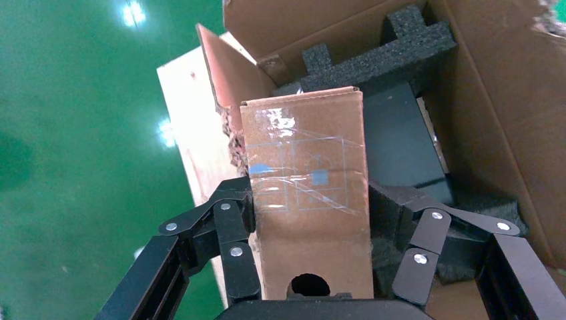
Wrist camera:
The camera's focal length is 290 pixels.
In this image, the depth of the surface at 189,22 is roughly 51 cm.
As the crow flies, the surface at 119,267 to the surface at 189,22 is 48 cm.
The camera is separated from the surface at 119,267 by 57 cm.
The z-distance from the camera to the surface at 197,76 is 50 cm.
